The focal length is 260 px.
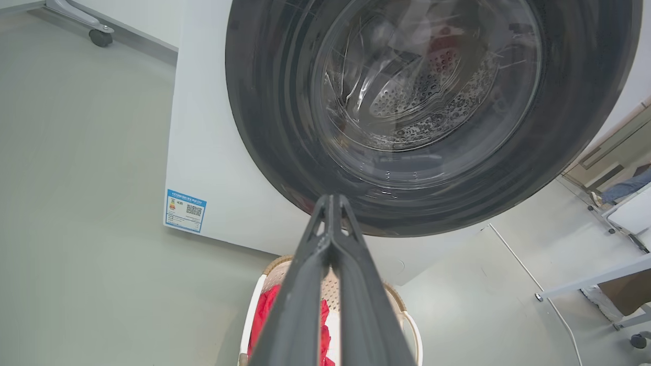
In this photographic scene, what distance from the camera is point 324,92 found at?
0.364 m

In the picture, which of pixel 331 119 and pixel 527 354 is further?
pixel 527 354

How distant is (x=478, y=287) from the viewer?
3.036ft

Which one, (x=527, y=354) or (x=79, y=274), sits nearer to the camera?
(x=79, y=274)

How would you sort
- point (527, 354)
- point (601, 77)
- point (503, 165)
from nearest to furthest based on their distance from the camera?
point (601, 77) < point (503, 165) < point (527, 354)

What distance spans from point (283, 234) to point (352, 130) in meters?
0.277

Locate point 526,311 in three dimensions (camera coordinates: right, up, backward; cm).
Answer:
(81.4, -52.0, -96.9)

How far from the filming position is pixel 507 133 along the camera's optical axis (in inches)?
15.01

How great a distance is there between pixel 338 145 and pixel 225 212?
0.903 ft

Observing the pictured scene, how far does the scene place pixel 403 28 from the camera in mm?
322

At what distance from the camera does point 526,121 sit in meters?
0.358

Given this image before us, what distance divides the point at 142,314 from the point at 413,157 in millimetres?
543

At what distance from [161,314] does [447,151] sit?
574 millimetres

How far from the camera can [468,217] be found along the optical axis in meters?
0.439

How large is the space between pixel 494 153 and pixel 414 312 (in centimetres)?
51.4

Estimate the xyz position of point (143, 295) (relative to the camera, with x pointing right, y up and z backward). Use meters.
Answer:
(-0.326, -0.202, -0.444)

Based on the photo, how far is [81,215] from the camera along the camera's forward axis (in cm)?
48.5

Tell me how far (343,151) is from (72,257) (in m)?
0.511

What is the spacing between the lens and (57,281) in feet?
1.304

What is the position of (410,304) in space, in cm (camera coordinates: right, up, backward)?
(24.8, -35.1, -71.6)

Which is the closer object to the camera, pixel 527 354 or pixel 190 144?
pixel 190 144

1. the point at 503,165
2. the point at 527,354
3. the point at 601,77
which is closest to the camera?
the point at 601,77

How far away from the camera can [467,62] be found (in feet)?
1.148
